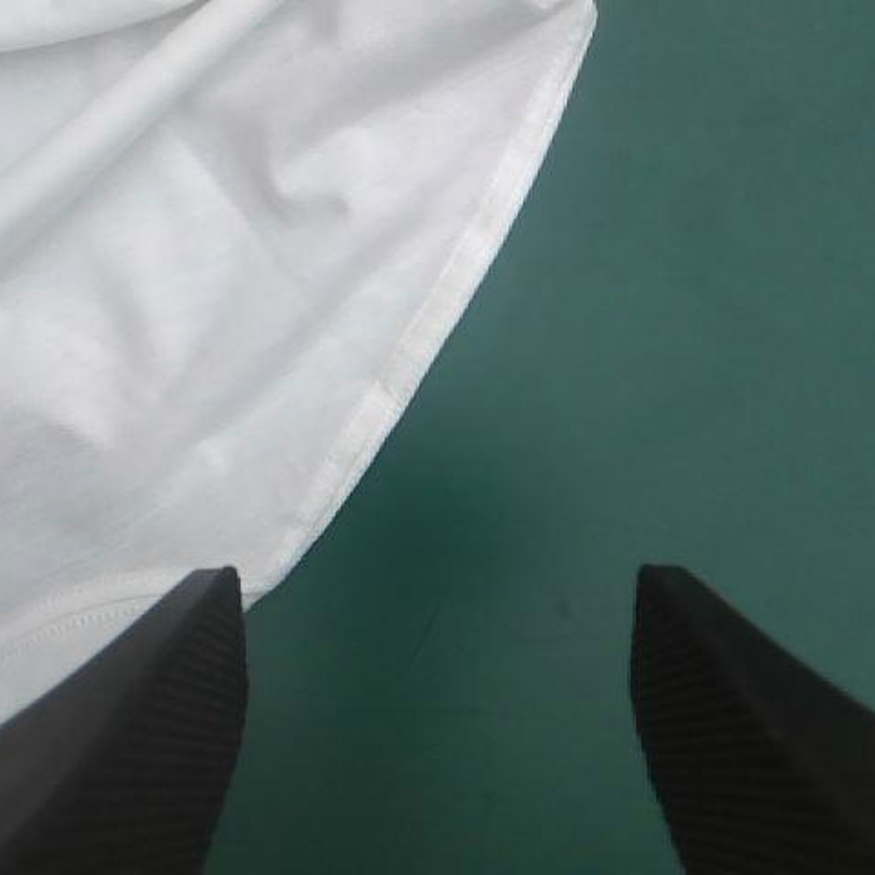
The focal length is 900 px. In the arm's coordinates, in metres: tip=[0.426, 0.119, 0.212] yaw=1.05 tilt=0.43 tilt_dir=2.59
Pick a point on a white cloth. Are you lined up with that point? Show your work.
White cloth: pixel (166, 245)
Where the gripper would land: (417, 541)
Offset right in the image ≈ -0.068 m
Offset up in the image ≈ 0.077 m
Image right, in the arm's axes = (cos(yaw), sin(yaw)) = (cos(1.05), sin(1.05)) = (0.498, 0.867)
Image up, in the arm's axes = (-sin(yaw), cos(yaw)) = (-0.867, 0.498)
Move = offset right × image right + offset up × image up = -0.068 × (0.498, 0.867) + 0.077 × (-0.867, 0.498) = (-0.101, -0.021) m
Target = tip + move = (0.426, 0.119) + (-0.101, -0.021) = (0.325, 0.098) m
Distance to move = √((-0.101)² + (-0.021)²) = 0.103 m
Lined up (within 0.02 m)? 0.103 ≥ 0.02, so no
